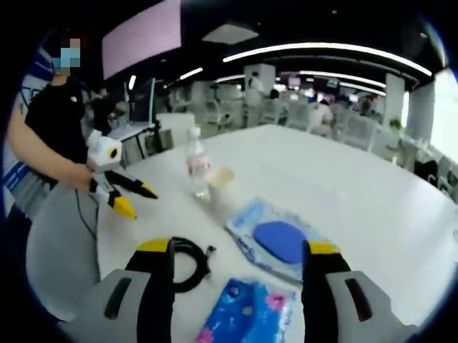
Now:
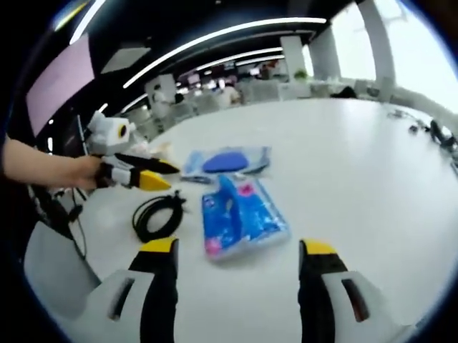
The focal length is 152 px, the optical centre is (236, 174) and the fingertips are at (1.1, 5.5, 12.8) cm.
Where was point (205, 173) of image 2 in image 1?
[253, 241]
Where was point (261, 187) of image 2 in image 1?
[290, 311]
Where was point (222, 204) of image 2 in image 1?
[241, 305]
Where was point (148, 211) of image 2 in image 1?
[174, 247]
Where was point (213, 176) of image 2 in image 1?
[258, 254]
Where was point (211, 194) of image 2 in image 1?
[241, 282]
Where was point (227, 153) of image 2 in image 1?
[289, 226]
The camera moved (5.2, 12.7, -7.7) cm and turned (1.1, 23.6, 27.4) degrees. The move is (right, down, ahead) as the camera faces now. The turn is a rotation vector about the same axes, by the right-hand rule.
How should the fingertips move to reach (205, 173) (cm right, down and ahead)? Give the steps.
Match in image 1: (253, 241)
Lens distortion: small
Without the rotation = (253, 241) rotated by (-1.1, -23.6, -27.4) degrees = (222, 244)
Disparity in y = 244 - 173 = 71 px
Pixels from centre = 244 - 174 = 70 px
Depth = (focal length × move down - pixels from centre × move ahead) / disparity = (152 × 12.7 - 70 × (-7.7)) / 71 = (1930.4 - (-539)) / 71 = 2469.4 / 71 = 34.8 cm
Right of the camera = (x - centre x) × depth / focal length = (205 - 236) × 34.8 / 152 = -7.1 cm
Down from the camera = (y - centre y) × depth / focal length = (173 - 174) × 34.8 / 152 = -0.2 cm
From the fingertips = (right, down, depth) - fingertips = (-7.1, -0.2, 34.8) - (1.1, 5.5, 12.8) = (-8.2, -5.7, 22.0) cm
Would closing now pinch that exact spot? no
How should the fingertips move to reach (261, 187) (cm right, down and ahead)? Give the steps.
Match in image 1: (290, 311)
Lens distortion: too large to triangulate
Estimated depth ≈ 25.2 cm
Right of the camera ≈ 4.3 cm
Down from the camera ≈ 2.3 cm
From the fingertips = (right, down, depth) - fingertips = (4.3, 2.3, 25.2) - (1.1, 5.5, 12.8) = (3.2, -3.2, 12.4) cm
Would closing now pinch that exact spot? no
